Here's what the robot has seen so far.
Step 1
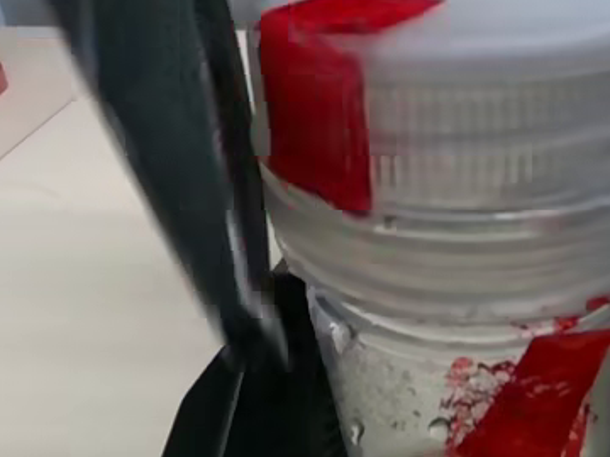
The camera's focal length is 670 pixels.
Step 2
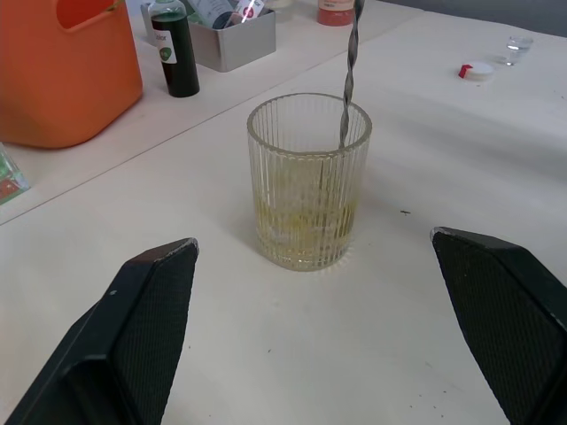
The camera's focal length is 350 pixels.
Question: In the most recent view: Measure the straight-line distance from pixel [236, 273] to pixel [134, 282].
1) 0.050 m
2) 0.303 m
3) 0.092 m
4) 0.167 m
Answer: 4) 0.167 m

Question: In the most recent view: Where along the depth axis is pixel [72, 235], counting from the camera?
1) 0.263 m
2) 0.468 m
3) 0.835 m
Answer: 1) 0.263 m

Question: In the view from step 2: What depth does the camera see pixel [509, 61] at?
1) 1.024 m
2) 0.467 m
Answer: 2) 0.467 m

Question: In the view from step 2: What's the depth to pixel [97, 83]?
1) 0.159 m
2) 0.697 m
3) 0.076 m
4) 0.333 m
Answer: 4) 0.333 m

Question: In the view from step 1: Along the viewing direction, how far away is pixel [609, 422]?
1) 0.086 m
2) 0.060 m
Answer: 2) 0.060 m

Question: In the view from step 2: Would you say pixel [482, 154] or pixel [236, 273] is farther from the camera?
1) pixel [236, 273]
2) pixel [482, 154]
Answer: 2) pixel [482, 154]

